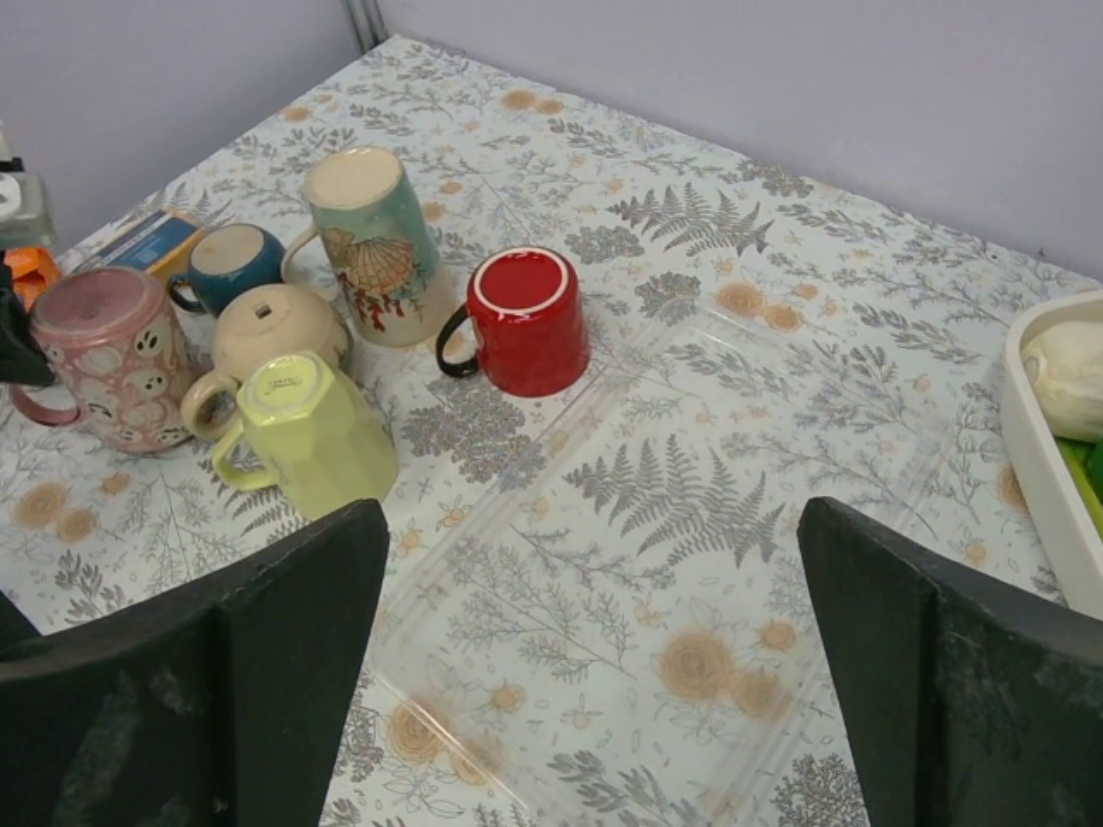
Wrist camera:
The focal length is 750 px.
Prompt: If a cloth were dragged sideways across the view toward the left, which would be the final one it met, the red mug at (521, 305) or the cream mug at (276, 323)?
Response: The cream mug.

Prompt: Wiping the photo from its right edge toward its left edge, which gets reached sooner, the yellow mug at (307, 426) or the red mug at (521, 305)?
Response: The red mug.

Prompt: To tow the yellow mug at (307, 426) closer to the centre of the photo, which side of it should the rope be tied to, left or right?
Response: Right.

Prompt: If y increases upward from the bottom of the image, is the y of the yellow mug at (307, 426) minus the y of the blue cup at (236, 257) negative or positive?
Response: Negative.

